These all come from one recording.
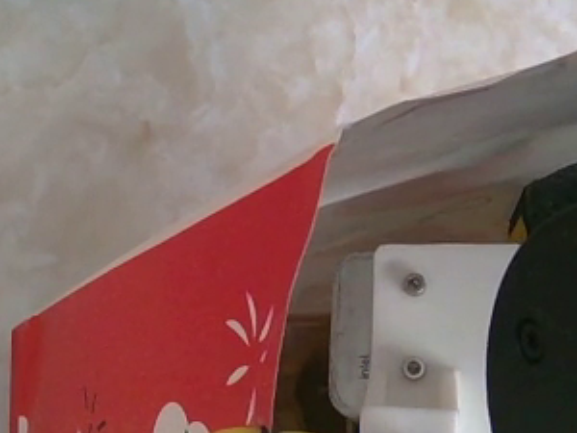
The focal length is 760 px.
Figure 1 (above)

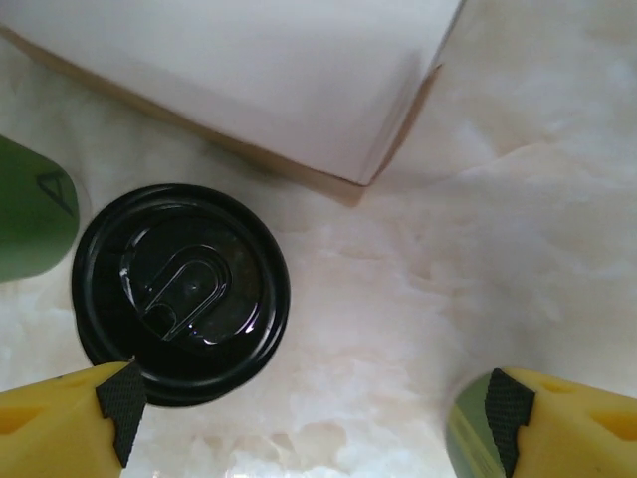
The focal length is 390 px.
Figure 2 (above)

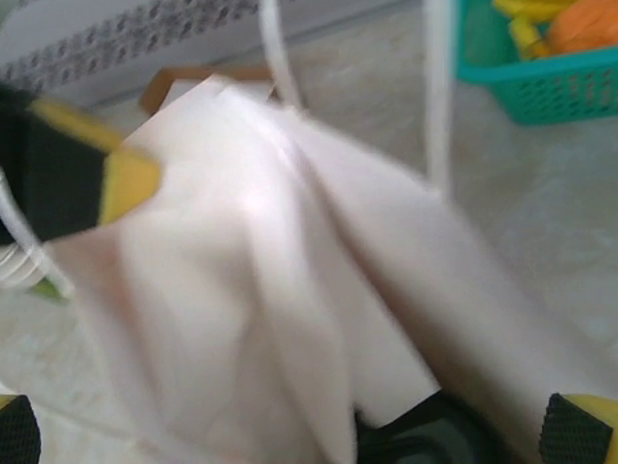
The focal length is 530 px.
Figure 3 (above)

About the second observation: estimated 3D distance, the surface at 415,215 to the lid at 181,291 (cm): 12.4
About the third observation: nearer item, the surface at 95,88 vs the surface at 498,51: surface at 498,51
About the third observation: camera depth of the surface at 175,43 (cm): 73.0
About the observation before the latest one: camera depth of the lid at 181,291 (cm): 17.7
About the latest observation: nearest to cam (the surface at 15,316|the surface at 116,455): surface at 116,455
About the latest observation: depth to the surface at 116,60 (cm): 76.9
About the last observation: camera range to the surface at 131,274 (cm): 24.1
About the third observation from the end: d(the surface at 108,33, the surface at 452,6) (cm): 23.4
